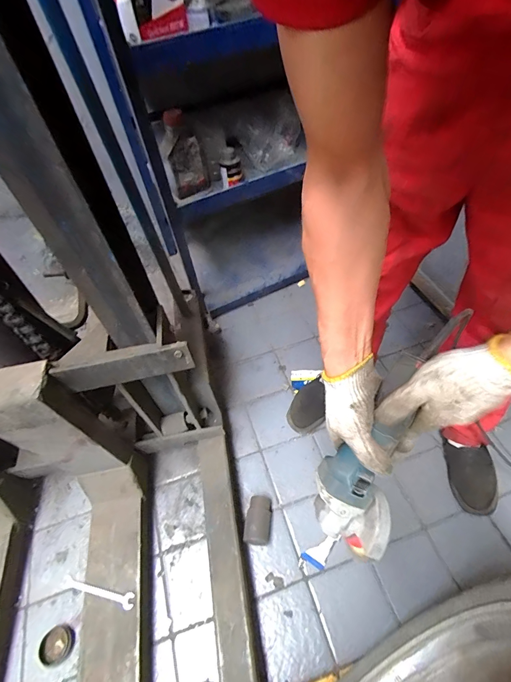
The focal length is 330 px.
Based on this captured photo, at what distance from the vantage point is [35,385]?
51.6 cm

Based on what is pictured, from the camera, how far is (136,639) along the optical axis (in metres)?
0.654

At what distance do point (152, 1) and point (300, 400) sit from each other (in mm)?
975

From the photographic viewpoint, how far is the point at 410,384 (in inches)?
15.25

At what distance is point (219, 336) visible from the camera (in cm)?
117.5

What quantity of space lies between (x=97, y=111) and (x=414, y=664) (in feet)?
3.475

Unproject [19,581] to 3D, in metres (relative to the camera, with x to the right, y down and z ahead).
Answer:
(-0.555, 0.567, 0.780)

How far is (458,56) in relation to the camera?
386mm

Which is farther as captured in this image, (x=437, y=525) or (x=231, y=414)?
(x=231, y=414)

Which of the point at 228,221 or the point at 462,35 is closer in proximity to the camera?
the point at 462,35

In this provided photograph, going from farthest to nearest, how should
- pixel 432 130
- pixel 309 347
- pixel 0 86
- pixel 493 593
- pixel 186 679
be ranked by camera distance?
pixel 309 347 → pixel 186 679 → pixel 493 593 → pixel 432 130 → pixel 0 86

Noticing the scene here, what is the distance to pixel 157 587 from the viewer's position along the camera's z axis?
0.760m

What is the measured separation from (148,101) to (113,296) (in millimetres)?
512

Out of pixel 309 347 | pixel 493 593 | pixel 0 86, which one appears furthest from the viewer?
pixel 309 347

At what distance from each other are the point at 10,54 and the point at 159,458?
2.800 ft

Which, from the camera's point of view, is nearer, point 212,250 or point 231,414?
point 231,414

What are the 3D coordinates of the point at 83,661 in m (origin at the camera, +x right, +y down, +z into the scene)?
(-0.334, 0.620, 0.642)

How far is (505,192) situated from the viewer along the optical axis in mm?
452

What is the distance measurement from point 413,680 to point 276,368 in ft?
2.434

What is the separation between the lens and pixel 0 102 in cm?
31.6

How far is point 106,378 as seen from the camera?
22.68 inches

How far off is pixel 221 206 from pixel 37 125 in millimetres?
666

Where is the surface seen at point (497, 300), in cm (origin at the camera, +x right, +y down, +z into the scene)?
(44.5, -7.5, 61.0)
